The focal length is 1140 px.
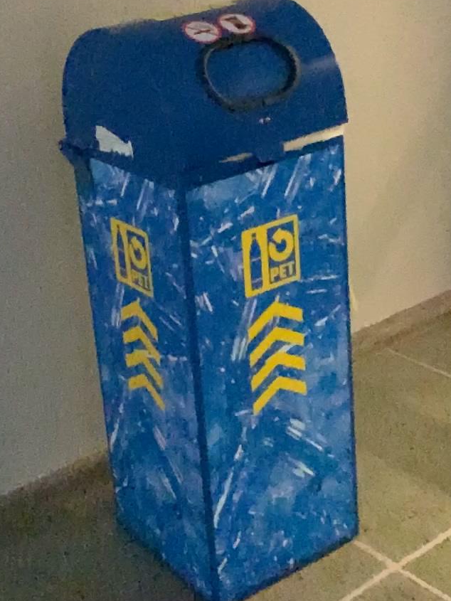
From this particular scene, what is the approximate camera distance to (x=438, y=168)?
3119 mm

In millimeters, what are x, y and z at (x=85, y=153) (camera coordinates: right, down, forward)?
(-251, -264, 2023)

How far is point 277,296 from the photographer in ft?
6.68

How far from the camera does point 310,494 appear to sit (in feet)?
7.30

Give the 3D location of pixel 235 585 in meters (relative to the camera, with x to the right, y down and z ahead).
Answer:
(0.02, 0.54, 2.23)

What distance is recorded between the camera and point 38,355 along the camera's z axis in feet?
7.96

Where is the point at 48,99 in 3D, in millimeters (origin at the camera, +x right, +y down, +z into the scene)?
(-357, -405, 2263)

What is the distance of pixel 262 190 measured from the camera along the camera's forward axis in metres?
1.94

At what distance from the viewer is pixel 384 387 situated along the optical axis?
2.92 meters

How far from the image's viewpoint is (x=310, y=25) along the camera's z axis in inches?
79.9

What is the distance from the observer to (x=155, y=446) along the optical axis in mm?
2176

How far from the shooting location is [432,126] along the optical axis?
10.0 feet
